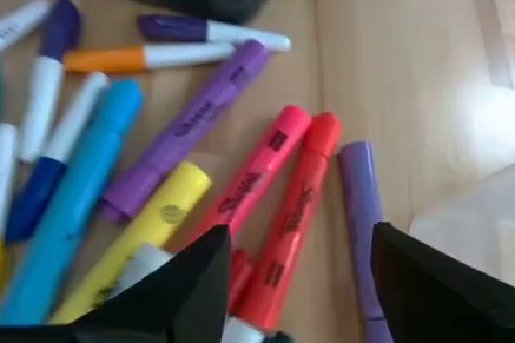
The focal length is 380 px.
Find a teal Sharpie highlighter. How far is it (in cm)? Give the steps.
Location: (31, 292)
Opposite edges: (53, 198), (88, 215)
Apparent span = sqrt((88 - 53)^2 + (215 - 198)^2) = 39 px
Actual span ≈ 1.6 cm
Depth = focal length * actual span / apparent span = 380 * 1.6 / 39 = 15.6 cm
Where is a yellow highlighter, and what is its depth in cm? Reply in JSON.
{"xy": [183, 189], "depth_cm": 17.7}
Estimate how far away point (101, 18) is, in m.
0.207
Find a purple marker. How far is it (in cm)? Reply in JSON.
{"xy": [127, 193], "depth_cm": 17.0}
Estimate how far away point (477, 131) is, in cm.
26.9
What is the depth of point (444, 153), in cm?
25.4
